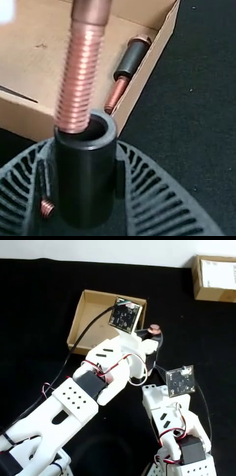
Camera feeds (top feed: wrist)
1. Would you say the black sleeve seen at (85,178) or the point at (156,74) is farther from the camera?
The point at (156,74).
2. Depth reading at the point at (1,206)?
97mm.
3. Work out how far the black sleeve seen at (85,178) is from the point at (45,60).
209mm.
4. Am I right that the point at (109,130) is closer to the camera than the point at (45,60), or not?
Yes.
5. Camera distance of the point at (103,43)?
322mm.
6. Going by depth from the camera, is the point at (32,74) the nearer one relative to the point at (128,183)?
No.
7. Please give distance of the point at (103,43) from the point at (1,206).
242mm.
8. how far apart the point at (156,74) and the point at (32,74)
101mm.
